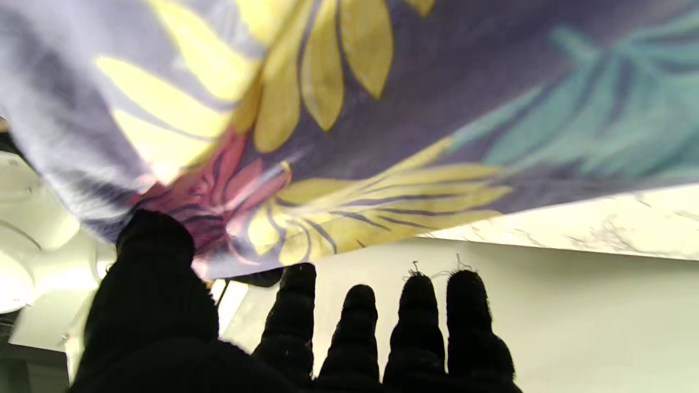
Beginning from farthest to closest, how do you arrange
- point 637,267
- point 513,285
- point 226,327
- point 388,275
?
point 226,327 → point 388,275 → point 513,285 → point 637,267

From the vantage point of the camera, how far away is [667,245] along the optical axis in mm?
341

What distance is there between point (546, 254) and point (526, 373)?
185mm

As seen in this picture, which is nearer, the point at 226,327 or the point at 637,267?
the point at 637,267

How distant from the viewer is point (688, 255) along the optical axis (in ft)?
1.13

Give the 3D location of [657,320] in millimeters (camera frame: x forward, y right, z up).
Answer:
(356, 383, -136)

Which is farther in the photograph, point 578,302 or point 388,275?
point 388,275

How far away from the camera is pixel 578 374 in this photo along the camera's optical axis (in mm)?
371

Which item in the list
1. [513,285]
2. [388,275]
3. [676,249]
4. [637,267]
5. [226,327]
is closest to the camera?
[676,249]

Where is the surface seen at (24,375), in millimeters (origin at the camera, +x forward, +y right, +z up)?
(3670, -4030, -2113)

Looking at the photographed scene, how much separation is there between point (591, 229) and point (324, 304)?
0.50 m

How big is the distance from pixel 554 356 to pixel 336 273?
441 mm

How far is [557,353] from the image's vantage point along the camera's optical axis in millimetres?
394

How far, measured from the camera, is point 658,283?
0.37 meters

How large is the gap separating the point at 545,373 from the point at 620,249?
0.19 metres

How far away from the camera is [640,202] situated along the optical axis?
0.29 m

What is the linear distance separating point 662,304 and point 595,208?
0.551 feet

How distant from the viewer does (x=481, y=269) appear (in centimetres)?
52.2

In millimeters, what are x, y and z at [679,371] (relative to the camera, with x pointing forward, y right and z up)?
(325, 378, -183)

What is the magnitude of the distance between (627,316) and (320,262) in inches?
23.02

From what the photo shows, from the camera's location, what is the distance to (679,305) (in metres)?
0.35

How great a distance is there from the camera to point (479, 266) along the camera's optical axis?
528 millimetres
